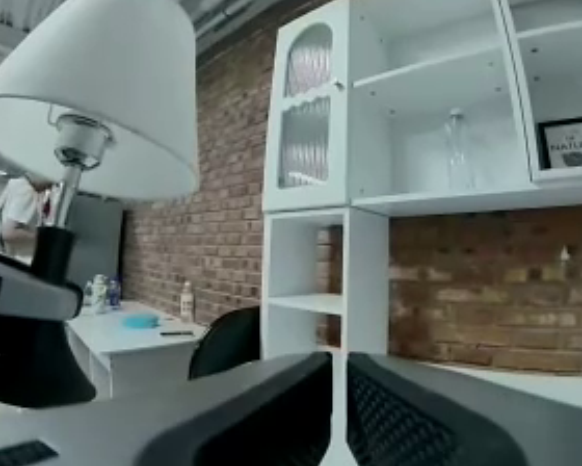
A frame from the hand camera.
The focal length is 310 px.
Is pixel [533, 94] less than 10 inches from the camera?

Nope.

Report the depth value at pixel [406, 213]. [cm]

Somewhere near 80.3 centimetres.

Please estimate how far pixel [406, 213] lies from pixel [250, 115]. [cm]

roughly 105.0 centimetres

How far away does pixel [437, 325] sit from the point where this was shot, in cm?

84.3 centimetres, roughly.

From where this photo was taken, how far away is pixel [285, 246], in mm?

I'd estimate 951 millimetres.

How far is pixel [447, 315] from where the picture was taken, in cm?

82.4 centimetres.

